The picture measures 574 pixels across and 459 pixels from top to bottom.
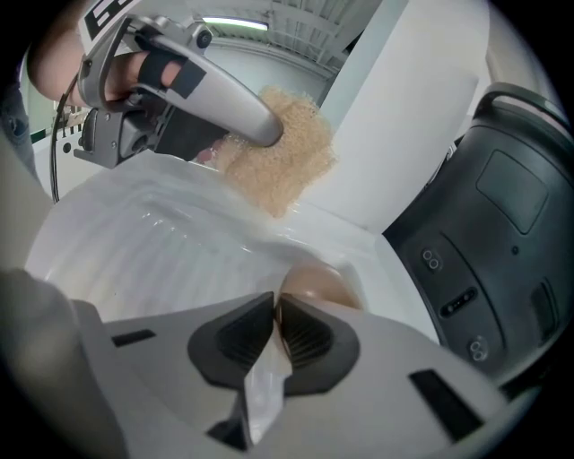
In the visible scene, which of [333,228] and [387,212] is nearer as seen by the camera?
[333,228]

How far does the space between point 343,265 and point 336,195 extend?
0.126m

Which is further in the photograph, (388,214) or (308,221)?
(388,214)

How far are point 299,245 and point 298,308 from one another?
0.102 m

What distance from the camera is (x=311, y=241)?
18.3cm

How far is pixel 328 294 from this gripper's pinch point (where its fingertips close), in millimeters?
68

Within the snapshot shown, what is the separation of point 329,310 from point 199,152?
0.164 meters

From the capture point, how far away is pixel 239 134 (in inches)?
2.96

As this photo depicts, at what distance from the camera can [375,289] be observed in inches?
6.28

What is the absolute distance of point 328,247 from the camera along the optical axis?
0.610 ft

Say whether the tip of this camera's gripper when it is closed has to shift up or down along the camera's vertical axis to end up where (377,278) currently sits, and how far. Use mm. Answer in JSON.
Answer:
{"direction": "down", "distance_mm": 23}

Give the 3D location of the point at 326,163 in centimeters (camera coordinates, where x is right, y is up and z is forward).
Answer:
(4.0, 5.6, 10.7)

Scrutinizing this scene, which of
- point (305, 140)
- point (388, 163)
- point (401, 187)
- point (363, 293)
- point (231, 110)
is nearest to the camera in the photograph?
point (231, 110)

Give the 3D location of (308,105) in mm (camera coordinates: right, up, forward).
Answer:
(21, 88, 76)

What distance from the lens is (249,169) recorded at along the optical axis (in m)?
0.102

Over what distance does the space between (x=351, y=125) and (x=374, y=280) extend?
0.756 ft

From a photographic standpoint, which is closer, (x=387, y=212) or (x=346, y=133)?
(x=346, y=133)

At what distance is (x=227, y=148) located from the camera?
9.5 centimetres

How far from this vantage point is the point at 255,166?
0.101 metres

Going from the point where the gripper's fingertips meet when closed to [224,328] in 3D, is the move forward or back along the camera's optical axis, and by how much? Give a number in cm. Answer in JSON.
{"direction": "back", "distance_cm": 5.0}

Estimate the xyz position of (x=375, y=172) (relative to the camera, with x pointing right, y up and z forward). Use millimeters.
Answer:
(169, 99, 200)

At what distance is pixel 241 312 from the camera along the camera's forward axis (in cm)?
7.4

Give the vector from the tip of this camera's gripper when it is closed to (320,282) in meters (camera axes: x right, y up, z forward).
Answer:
(0.051, -0.004, 0.029)

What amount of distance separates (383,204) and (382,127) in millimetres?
152

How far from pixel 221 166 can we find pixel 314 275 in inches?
5.33

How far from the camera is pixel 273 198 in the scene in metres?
0.118

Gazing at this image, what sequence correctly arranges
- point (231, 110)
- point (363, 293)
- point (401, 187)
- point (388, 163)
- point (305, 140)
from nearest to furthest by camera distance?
1. point (231, 110)
2. point (305, 140)
3. point (363, 293)
4. point (388, 163)
5. point (401, 187)
